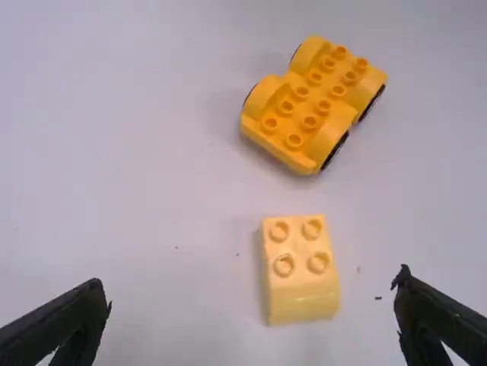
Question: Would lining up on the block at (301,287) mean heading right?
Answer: yes

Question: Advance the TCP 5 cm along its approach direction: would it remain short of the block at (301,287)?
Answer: no

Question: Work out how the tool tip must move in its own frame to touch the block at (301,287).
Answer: right by 2.3 cm, down by 2.6 cm, forward by 2.9 cm

